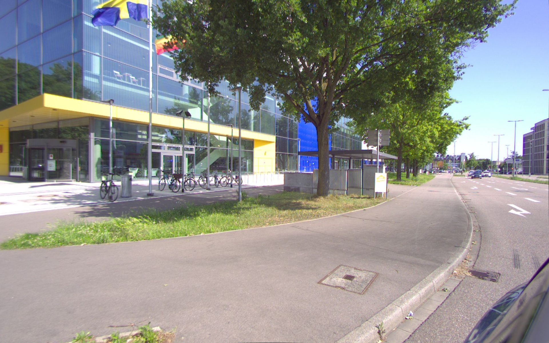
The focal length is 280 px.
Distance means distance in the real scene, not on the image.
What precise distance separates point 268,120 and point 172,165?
132ft

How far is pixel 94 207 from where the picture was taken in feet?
33.2

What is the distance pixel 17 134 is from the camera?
46795mm

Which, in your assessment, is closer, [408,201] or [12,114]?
[408,201]

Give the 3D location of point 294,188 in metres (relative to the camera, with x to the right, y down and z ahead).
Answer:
(1.42, 1.19, 17.01)

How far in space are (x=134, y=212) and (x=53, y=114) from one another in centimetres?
1600

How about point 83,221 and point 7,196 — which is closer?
point 83,221

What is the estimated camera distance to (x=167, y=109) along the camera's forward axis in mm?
44417

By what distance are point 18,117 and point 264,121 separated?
42000mm

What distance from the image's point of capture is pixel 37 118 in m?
20.6

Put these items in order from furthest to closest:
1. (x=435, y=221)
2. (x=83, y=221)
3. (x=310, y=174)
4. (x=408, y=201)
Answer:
(x=310, y=174) → (x=408, y=201) → (x=435, y=221) → (x=83, y=221)

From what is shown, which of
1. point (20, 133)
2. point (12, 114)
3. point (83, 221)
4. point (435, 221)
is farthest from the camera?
point (20, 133)

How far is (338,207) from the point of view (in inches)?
374

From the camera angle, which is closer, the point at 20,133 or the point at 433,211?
the point at 433,211

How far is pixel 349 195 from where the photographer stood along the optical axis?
1508 centimetres

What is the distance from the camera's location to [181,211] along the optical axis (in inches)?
345

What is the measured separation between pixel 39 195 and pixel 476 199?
22367 millimetres

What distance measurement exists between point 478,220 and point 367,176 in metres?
6.11

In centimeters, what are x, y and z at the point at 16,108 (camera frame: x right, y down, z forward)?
(-1736, -392, 1935)

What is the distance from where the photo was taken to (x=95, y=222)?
6.92 metres

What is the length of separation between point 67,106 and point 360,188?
17.7m

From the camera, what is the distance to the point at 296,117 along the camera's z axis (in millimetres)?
16966

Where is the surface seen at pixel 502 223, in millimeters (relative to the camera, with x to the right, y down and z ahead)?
(6882, 1566, 8437)
